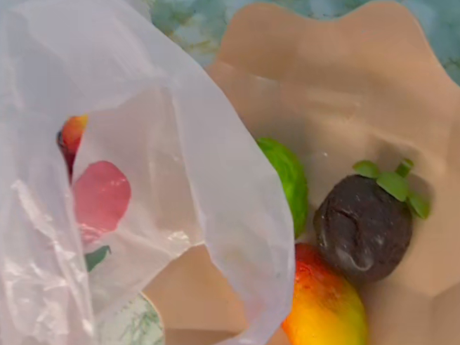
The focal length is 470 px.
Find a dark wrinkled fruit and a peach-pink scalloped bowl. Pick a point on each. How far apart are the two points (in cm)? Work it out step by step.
Dark wrinkled fruit: pixel (361, 220), depth ≈ 26.9 cm
Peach-pink scalloped bowl: pixel (347, 89), depth ≈ 31.6 cm
Offset across the image ≈ 7.4 cm
Depth offset = 31.6 − 26.9 = 4.7 cm
Distance = √(offset across the image² + depth offset²) = √(7.4² + 4.7²) = 8.8 cm
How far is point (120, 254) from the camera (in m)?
0.240
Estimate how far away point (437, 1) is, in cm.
33.5
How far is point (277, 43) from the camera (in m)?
0.323
